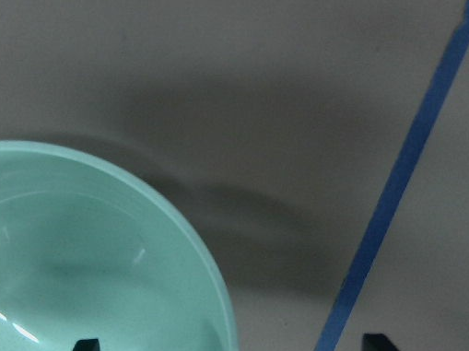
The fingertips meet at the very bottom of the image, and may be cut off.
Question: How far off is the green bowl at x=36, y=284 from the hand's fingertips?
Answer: It measures 97 mm.

